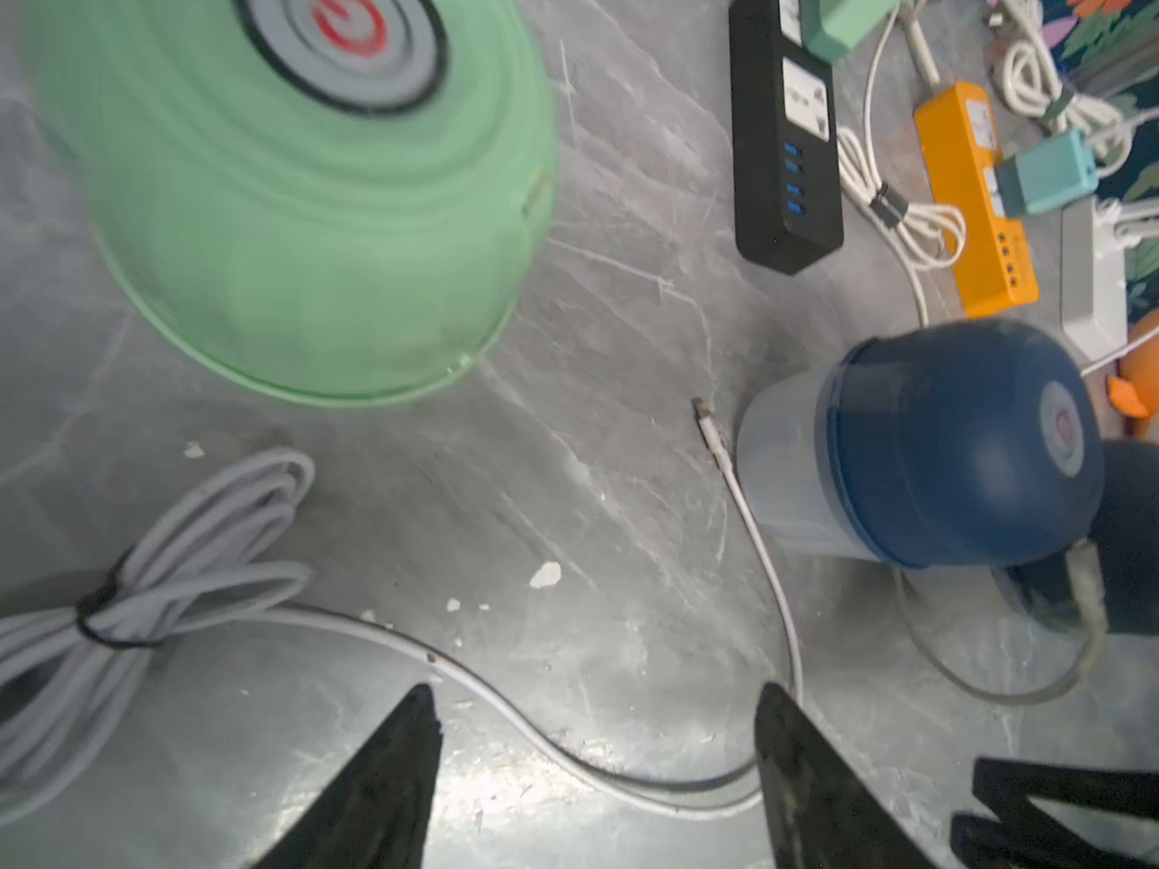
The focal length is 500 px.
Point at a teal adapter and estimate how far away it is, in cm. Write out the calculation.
Position in the image: (1051, 175)
Edge pixels: (1031, 148), (1060, 208)
Span in pixels = √((1060 − 1031)² + (208 − 148)²) = 67 px
Real span ≈ 4.4 cm
Distance = focal length × real span ÷ span in pixels = 500 × 4.4 ÷ 67 = 32.8 cm
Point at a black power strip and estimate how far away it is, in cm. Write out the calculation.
Position in the image: (785, 101)
Edge pixels: (732, 128), (835, 125)
Span in pixels = √((835 − 732)² + (128 − 125)²) = 103 px
Real span ≈ 5.7 cm
Distance = focal length × real span ÷ span in pixels = 500 × 5.7 ÷ 103 = 27.7 cm
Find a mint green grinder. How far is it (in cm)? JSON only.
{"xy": [305, 135], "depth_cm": 7.3}
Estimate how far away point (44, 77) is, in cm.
6.7
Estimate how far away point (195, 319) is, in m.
0.086
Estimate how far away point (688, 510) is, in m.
0.229
